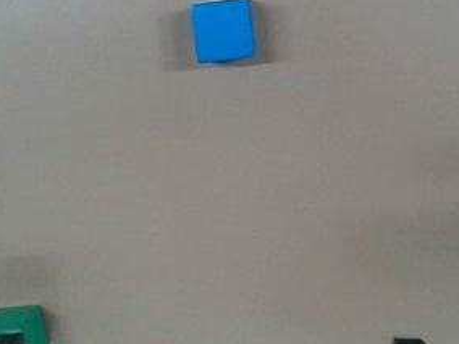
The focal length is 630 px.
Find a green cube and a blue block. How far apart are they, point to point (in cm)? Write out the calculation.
Green cube: pixel (23, 318), depth ≈ 61.3 cm
Blue block: pixel (222, 23), depth ≈ 52.1 cm
Offset in the image plane ≈ 34.1 cm
Depth offset = 61.3 − 52.1 = 9.2 cm
Distance = √(offset in the image plane² + depth offset²) = √(34.1² + 9.2²) = 35.3 cm
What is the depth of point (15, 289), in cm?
62.9
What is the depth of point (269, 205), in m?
0.606
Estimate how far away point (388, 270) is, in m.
0.617
